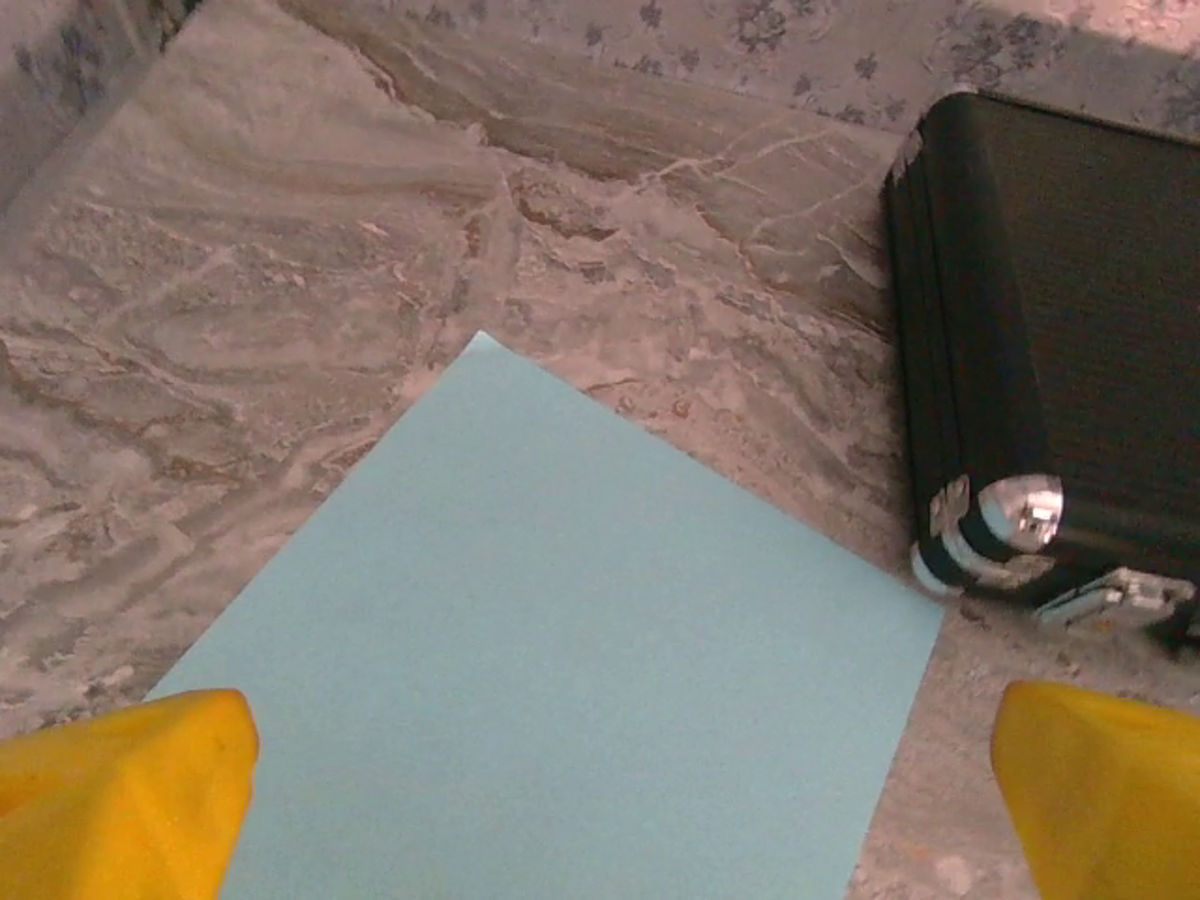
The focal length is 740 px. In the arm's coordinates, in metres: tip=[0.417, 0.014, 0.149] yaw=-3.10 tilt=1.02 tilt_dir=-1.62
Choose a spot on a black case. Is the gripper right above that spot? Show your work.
Black case: pixel (1069, 338)
Spot straight below the gripper: (549, 829)
Error right in the picture ≈ 0.154 m
Error up in the picture ≈ 0.134 m
Picture right, in the arm's axes = (cos(yaw), sin(yaw)) = (cos(-3.10), sin(-3.10)) = (-0.999, -0.042)
Picture up, in the arm's axes = (-sin(yaw), cos(yaw)) = (0.042, -0.999)
Move = error right * picture right + error up * picture up = 0.154 * (-0.999, -0.042) + 0.134 * (0.042, -0.999) = (-0.148, -0.140) m
Target = tip + move = (0.417, 0.014) + (-0.148, -0.140) = (0.269, -0.126) m
Length of the move = sqrt((-0.148)^2 + (-0.140)^2) = 0.204 m
Lined up (within 0.02 m)? 0.204 >= 0.02, so no
